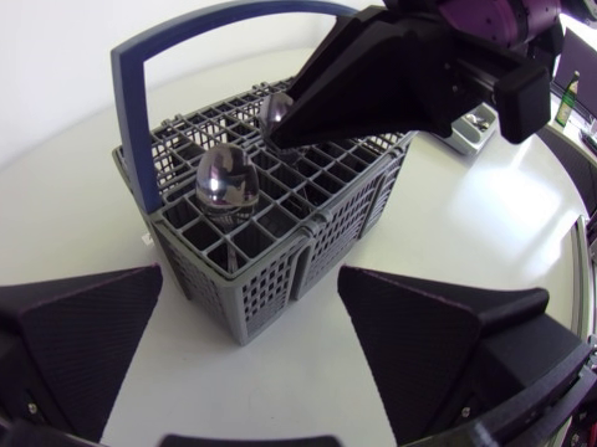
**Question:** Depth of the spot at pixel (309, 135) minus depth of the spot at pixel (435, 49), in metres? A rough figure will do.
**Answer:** 0.04

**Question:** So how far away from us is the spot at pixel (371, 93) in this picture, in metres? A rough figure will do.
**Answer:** 0.10

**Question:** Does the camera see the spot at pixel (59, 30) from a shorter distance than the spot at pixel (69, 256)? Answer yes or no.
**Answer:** no

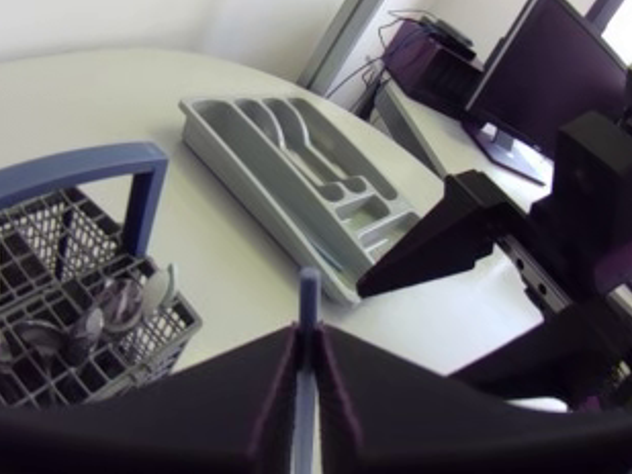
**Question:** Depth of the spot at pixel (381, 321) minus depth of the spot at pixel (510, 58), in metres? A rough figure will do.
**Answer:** -0.56

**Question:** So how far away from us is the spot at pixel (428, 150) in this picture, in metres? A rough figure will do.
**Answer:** 1.16

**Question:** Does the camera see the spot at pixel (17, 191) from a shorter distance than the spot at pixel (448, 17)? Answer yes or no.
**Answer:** yes

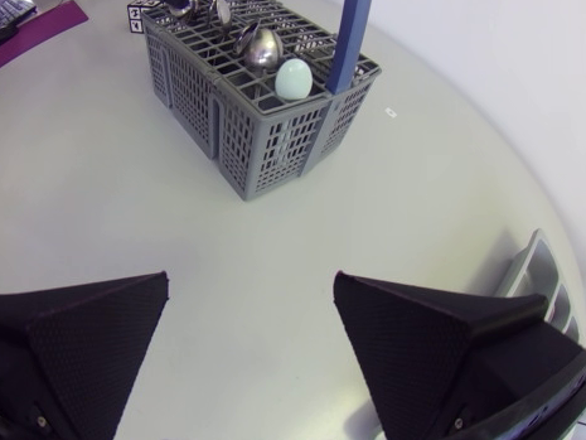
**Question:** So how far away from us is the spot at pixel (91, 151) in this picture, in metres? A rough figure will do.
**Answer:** 0.26

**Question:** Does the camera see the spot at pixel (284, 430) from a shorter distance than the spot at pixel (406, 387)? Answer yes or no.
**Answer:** no

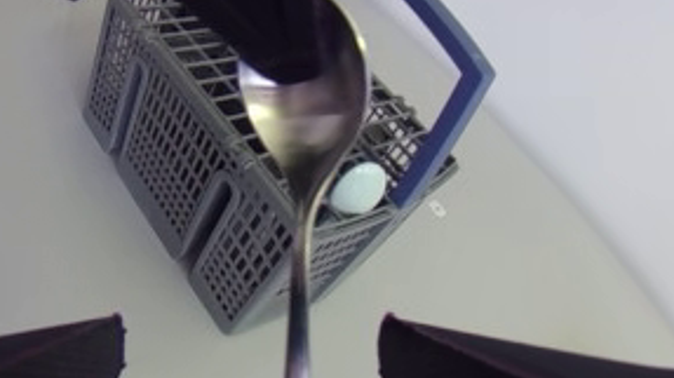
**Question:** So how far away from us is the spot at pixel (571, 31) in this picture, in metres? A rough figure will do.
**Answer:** 0.64

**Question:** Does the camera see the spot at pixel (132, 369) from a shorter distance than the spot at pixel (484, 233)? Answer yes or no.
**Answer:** yes

